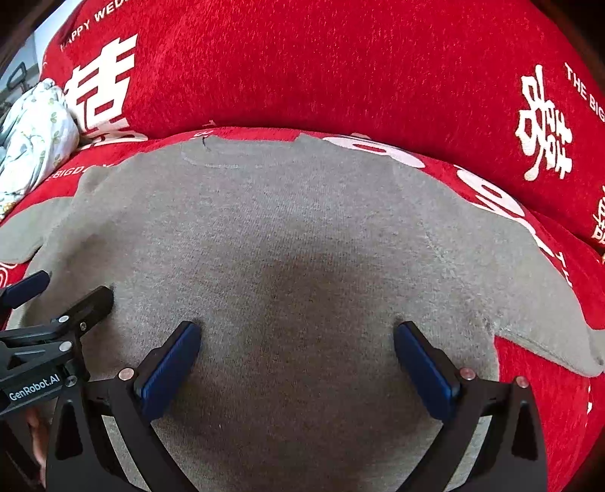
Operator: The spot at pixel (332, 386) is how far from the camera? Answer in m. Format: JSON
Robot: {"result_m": 0.091}
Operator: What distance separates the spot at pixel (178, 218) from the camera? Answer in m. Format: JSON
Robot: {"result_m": 0.159}
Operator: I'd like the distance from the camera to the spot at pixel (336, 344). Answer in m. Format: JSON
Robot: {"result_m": 0.103}
